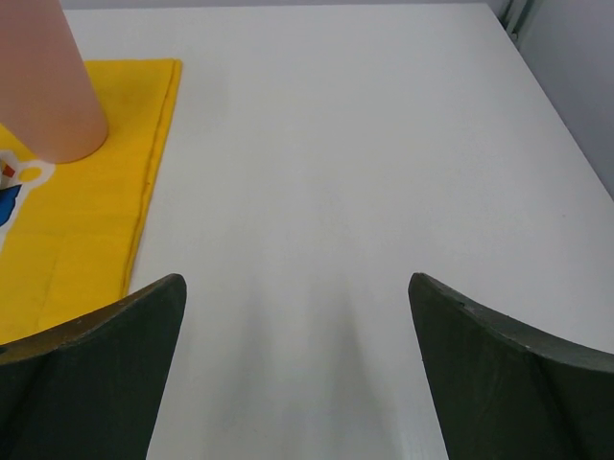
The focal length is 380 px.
Which of the yellow placemat near (71, 229) and the cup near (50, 105) has the smaller distance to the fingertips? The yellow placemat.
